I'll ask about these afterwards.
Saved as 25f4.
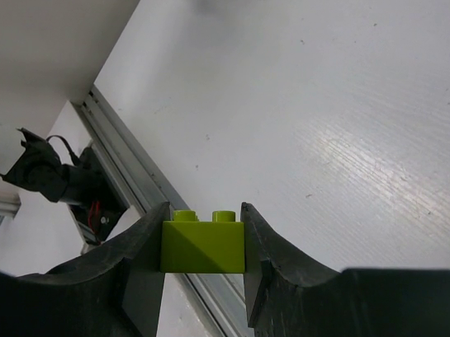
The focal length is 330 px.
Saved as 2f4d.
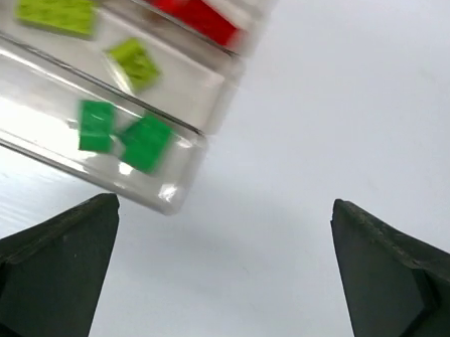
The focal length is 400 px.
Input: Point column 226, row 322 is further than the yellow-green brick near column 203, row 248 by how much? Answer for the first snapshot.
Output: 21.8 cm
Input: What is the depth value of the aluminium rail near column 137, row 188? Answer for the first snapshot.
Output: 49.5 cm
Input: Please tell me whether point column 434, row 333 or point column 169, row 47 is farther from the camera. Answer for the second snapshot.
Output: point column 169, row 47
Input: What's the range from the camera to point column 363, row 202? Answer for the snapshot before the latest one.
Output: 27.9 cm
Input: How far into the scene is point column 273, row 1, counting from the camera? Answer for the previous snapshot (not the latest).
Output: 41.1 cm
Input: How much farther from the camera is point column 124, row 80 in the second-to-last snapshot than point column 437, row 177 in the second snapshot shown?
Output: 9.5 cm
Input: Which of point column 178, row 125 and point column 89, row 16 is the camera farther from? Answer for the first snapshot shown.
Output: point column 89, row 16
